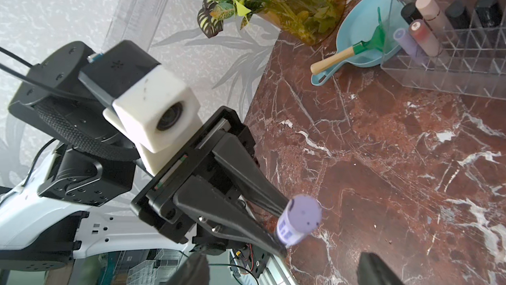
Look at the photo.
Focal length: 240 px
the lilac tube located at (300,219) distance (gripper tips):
2.7 centimetres
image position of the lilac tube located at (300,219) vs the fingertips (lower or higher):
higher
